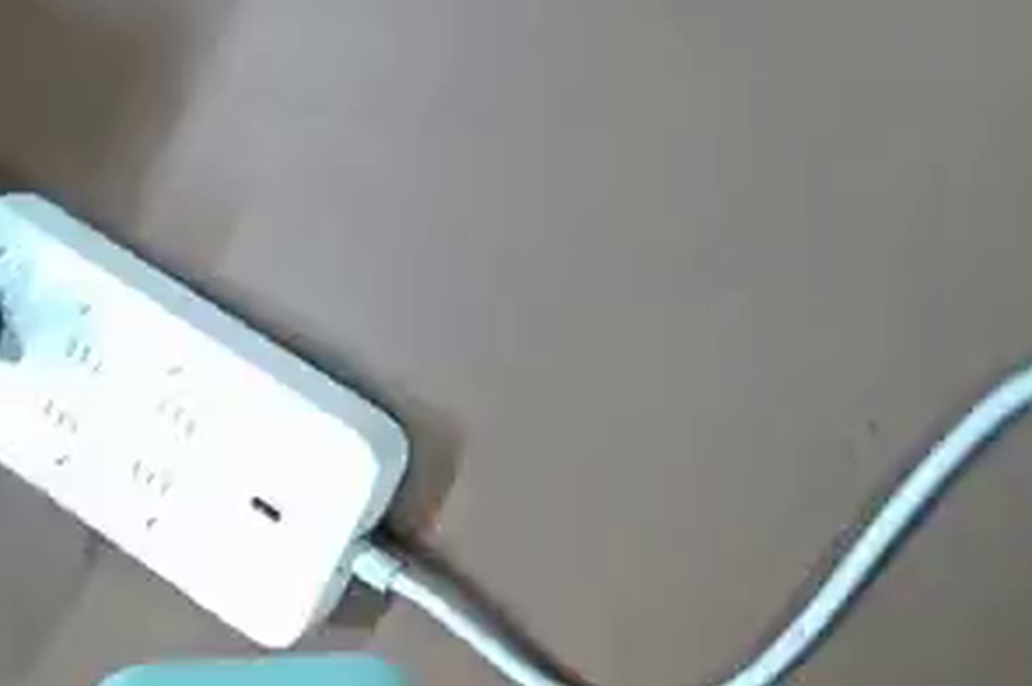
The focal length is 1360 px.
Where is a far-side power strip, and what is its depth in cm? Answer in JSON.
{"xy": [232, 463], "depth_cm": 45.6}
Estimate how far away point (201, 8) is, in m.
0.462
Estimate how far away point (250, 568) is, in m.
0.460
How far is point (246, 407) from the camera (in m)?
0.450
